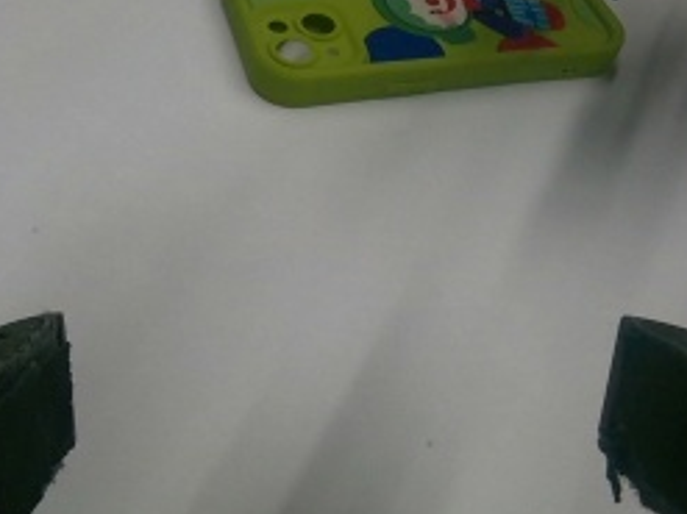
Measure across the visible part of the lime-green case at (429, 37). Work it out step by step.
Actual size ~ 15.2 cm
Endpoints: (235, 37), (621, 37)
Size in pixels = 621 - 235 = 386 px
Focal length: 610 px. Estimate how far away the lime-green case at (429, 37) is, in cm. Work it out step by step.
Depth = focal length * actual size / size in pixels = 610 * 15.2 / 386 = 24.0 cm
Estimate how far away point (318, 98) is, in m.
0.212
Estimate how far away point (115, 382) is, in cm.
15.9
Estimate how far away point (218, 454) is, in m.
0.153
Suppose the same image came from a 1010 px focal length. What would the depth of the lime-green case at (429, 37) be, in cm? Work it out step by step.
Depth = focal length * actual size / size in pixels = 1010 * 15.2 / 386 = 39.8 cm
